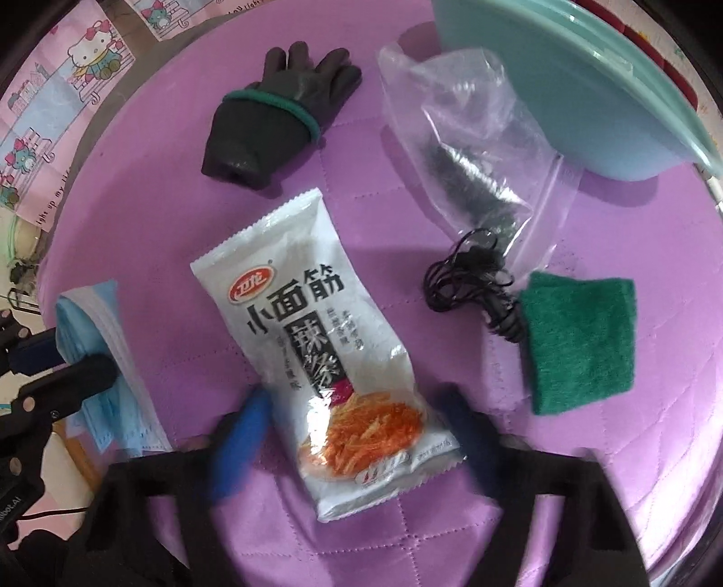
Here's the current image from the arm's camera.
If the green cloth at 581,324 swapped spots with whatever lies at the centre of the frame, would the centre item head right or left?
right

If I poke the green cloth at 581,324 on its left side, will it slide toward the centre of the photo?
no

